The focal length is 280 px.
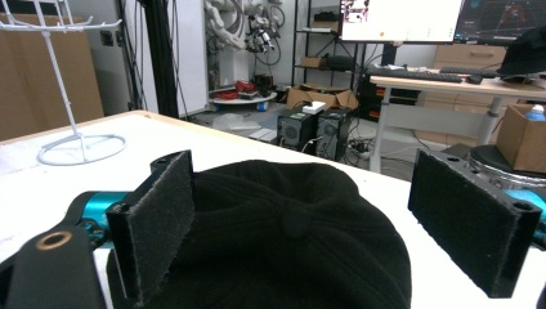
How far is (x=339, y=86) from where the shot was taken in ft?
10.433

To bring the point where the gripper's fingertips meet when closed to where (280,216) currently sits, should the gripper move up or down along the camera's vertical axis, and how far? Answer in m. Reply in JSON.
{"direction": "down", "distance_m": 0.031}

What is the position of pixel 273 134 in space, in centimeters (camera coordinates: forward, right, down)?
(195.4, 0.8, -14.4)

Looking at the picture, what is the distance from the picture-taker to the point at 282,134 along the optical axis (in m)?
1.728

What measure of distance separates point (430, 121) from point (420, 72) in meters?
0.443

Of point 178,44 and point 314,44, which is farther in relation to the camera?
point 314,44

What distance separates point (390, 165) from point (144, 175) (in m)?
1.762

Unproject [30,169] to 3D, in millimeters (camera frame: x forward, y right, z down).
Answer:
(435, -380, 22)

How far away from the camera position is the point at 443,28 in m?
1.433

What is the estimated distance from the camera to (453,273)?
0.254 meters

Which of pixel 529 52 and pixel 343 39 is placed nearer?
pixel 529 52

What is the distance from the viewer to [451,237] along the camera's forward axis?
83 mm

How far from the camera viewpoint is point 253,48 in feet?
9.595

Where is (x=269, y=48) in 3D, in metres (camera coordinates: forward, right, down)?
(3.013, -0.029, -1.154)

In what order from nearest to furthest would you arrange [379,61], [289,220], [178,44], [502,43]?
[289,220] < [502,43] < [178,44] < [379,61]

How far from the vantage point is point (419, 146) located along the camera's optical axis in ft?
7.245

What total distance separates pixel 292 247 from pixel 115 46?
2.345 metres

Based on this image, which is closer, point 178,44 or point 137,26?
point 137,26

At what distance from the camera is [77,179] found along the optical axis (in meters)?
0.407

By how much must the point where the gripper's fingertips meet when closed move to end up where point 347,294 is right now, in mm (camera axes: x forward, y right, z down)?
(38, 31, 67)

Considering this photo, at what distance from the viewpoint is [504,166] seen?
0.939 meters

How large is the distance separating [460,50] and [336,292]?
2.465 meters

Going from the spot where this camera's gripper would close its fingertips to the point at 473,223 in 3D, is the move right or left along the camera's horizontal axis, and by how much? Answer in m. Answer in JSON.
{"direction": "right", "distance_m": 0.045}

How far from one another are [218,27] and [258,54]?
935mm

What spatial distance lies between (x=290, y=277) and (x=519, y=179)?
111.1 centimetres

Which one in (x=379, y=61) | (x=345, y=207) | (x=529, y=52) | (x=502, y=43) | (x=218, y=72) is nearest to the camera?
(x=345, y=207)

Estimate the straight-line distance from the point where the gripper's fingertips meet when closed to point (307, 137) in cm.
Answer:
165.2
